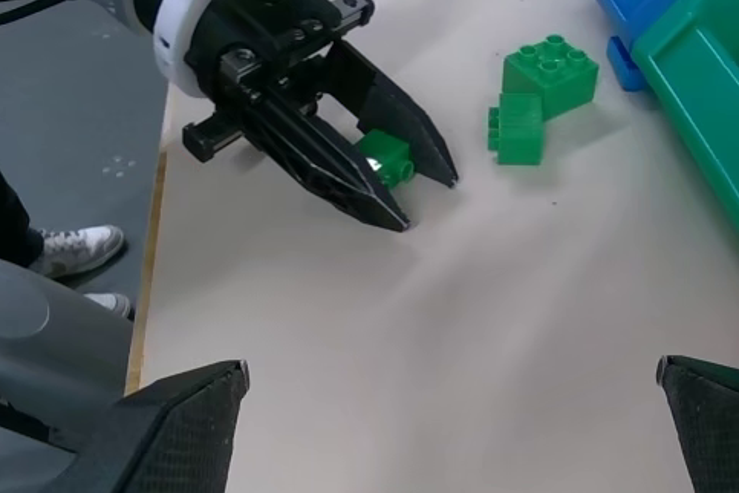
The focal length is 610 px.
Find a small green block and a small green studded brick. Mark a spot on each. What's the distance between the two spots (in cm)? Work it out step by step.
Small green block: at (550, 69), depth ≈ 27.4 cm
Small green studded brick: at (516, 123), depth ≈ 26.9 cm
Difference across the image ≈ 3.1 cm
Depth difference = 27.4 - 26.9 = 0.5 cm
Straight-line distance = sqrt(difference across the image^2 + depth difference^2) = sqrt(3.1^2 + 0.5^2) = 3.1 cm
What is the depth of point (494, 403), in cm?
21.1
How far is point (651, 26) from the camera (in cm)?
26.2
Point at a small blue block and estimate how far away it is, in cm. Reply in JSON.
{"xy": [631, 78], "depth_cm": 29.4}
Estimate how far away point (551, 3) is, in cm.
35.6
